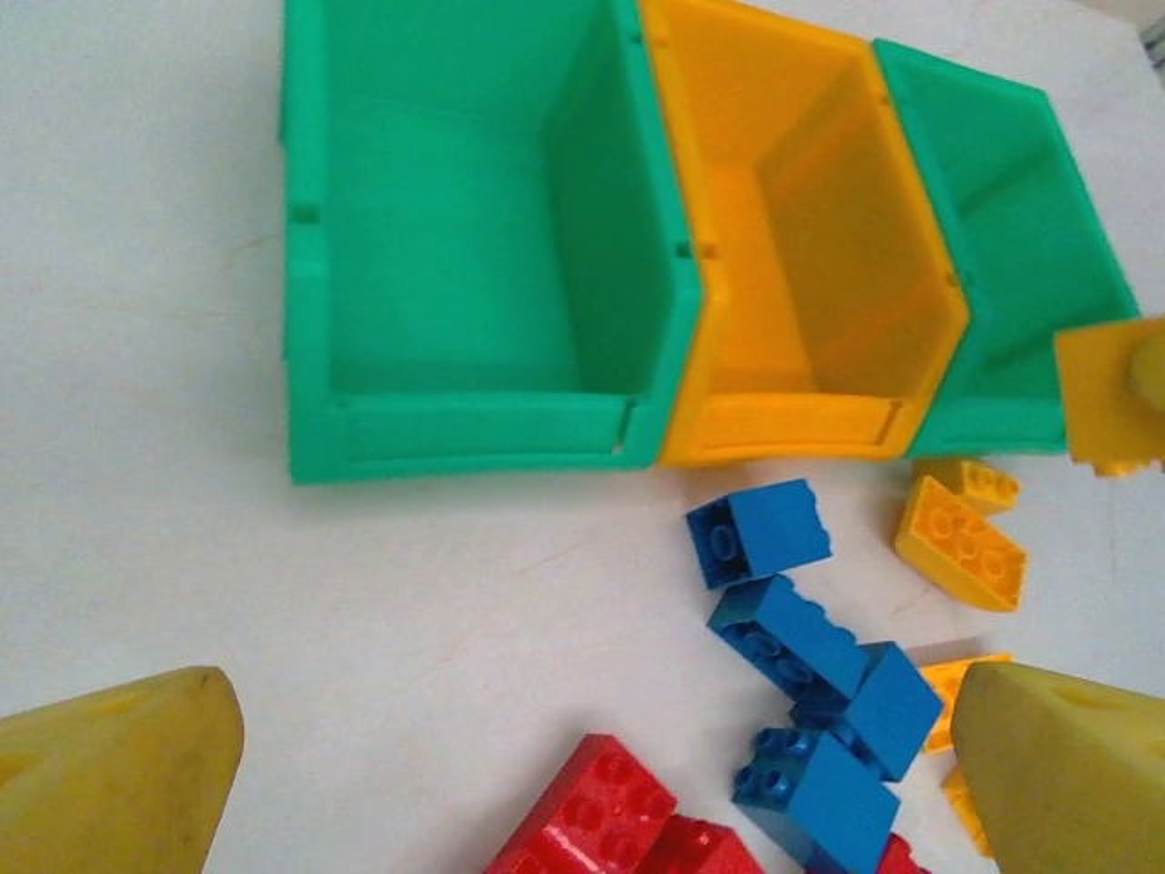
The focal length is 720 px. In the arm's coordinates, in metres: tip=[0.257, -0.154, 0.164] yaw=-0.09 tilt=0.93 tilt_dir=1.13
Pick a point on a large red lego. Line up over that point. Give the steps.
Large red lego: pixel (596, 820)
Spot straight below the gripper: (393, 727)
Gap right in the image: about 0.059 m
Gap up in the image: about -0.027 m
Image right, in the arm's axes = (cos(yaw), sin(yaw)) = (cos(-0.09), sin(-0.09)) = (0.996, -0.090)
Image up, in the arm's axes = (-sin(yaw), cos(yaw)) = (0.090, 0.996)
Move = gap right * image right + gap up * image up = 0.059 * (0.996, -0.090) + (-0.027) * (0.090, 0.996) = (0.056, -0.032) m
Goal = tip + move = (0.257, -0.154) + (0.056, -0.032) = (0.313, -0.186) m
Length of the move = sqrt(0.056^2 + (-0.032)^2) = 0.064 m
Lined up to begin with (within 0.02 m)? 0.064 >= 0.02, so no
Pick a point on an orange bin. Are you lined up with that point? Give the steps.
Orange bin: pixel (834, 308)
Spot straight below the gripper: (393, 727)
Gap right in the image: about 0.174 m
Gap up in the image: about 0.175 m
Image right, in the arm's axes = (cos(yaw), sin(yaw)) = (cos(-0.09), sin(-0.09)) = (0.996, -0.090)
Image up, in the arm's axes = (-sin(yaw), cos(yaw)) = (0.090, 0.996)
Move = gap right * image right + gap up * image up = 0.174 * (0.996, -0.090) + 0.175 * (0.090, 0.996) = (0.189, 0.159) m
Goal = tip + move = (0.257, -0.154) + (0.189, 0.159) = (0.446, 0.005) m
Length of the move = sqrt(0.189^2 + 0.159^2) = 0.247 m
Lined up (within 0.02 m)? 0.247 >= 0.02, so no
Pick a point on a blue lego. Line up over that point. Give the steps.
Blue lego: pixel (761, 532)
Spot straight below the gripper: (393, 727)
Gap right in the image: about 0.119 m
Gap up in the image: about 0.065 m
Image right, in the arm's axes = (cos(yaw), sin(yaw)) = (cos(-0.09), sin(-0.09)) = (0.996, -0.090)
Image up, in the arm's axes = (-sin(yaw), cos(yaw)) = (0.090, 0.996)
Move = gap right * image right + gap up * image up = 0.119 * (0.996, -0.090) + 0.065 * (0.090, 0.996) = (0.124, 0.054) m
Goal = tip + move = (0.257, -0.154) + (0.124, 0.054) = (0.381, -0.100) m
Length of the move = sqrt(0.124^2 + 0.054^2) = 0.135 m
Lined up to begin with (within 0.02 m)? 0.135 >= 0.02, so no
